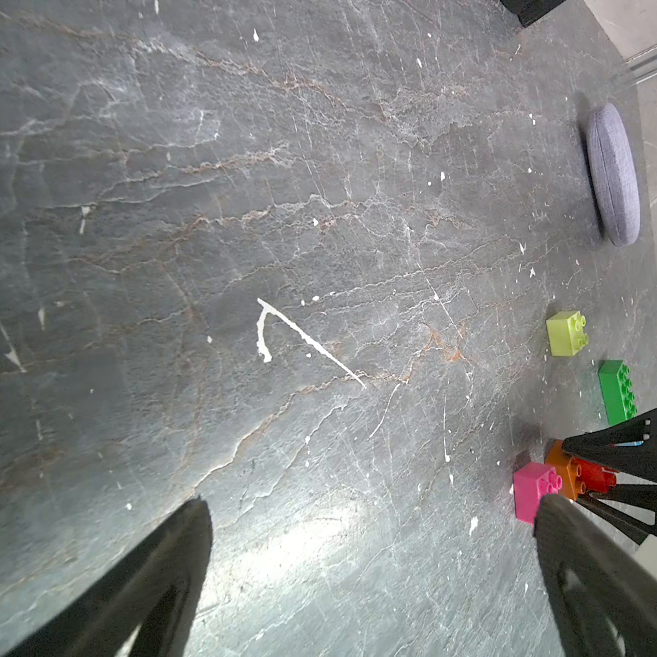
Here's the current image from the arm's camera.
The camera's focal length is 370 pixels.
The side offset from the fingertips to the yellow-green square brick at pixel (567,336) works out to 17.1 cm to the right.
From where the picture was taken, the yellow-green square brick at pixel (567,336) is about 32.6 cm away.
